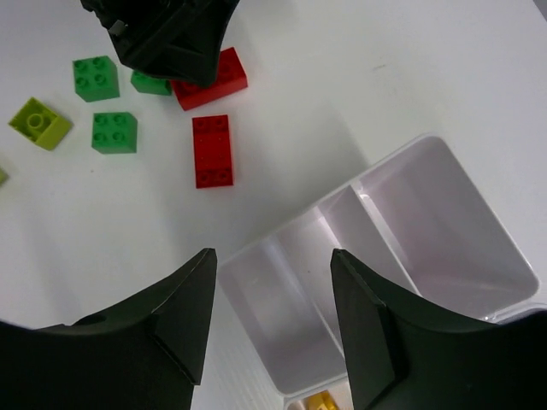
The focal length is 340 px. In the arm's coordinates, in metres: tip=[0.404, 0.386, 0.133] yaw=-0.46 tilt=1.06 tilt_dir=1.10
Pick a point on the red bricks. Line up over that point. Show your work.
Red bricks: at (212, 149)
Spot straight below the gripper: (271, 268)
Gap right in the image ~ -0.050 m
Gap up in the image ~ 0.099 m
Image right, in the arm's axes = (cos(yaw), sin(yaw)) = (cos(-0.46), sin(-0.46)) = (0.896, -0.444)
Image up, in the arm's axes = (-sin(yaw), cos(yaw)) = (0.444, 0.896)
Move = gap right * image right + gap up * image up = -0.050 * (0.896, -0.444) + 0.099 * (0.444, 0.896) = (-0.001, 0.111) m
New position = tip + move = (0.404, 0.386) + (-0.001, 0.111) = (0.403, 0.497) m
Length of the move = sqrt((-0.001)**2 + 0.111**2) = 0.111 m
Lined up before moving (within 0.02 m)? 0.111 >= 0.02, so no
